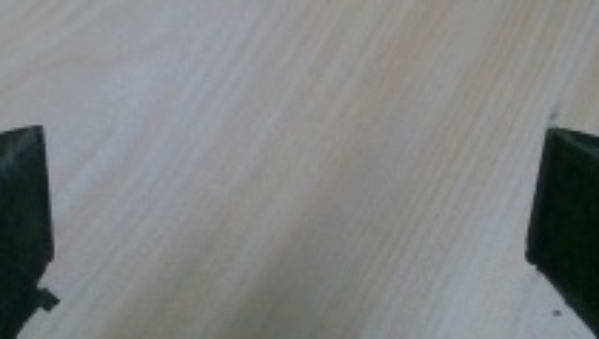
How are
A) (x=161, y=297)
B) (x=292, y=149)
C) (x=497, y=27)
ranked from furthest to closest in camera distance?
(x=497, y=27), (x=292, y=149), (x=161, y=297)

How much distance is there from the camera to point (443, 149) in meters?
0.166

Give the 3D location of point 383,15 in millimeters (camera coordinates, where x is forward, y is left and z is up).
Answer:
(180, -24, 45)

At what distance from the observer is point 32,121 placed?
0.475ft

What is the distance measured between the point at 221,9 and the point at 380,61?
47 mm

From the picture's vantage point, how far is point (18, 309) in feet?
0.282

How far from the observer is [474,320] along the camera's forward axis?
149 mm

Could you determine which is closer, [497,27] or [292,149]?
[292,149]

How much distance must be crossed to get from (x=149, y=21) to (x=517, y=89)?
0.341ft

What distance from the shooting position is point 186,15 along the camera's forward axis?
0.166 meters

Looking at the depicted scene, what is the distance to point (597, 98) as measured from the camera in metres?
0.183

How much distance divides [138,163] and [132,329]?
38 mm

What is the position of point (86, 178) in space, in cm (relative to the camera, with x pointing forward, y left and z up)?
(14.2, 5.0, -0.2)

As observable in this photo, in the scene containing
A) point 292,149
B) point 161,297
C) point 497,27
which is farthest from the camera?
point 497,27

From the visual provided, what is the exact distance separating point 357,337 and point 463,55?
0.283ft

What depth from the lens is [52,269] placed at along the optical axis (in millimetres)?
133

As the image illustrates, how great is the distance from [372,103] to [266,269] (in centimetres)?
5.4

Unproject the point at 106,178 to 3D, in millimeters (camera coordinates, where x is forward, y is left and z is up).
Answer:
(144, 46, -2)

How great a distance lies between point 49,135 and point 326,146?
6.9 centimetres

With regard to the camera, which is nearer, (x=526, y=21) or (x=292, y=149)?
(x=292, y=149)

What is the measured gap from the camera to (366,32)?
176mm

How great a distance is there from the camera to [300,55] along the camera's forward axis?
16.9 centimetres
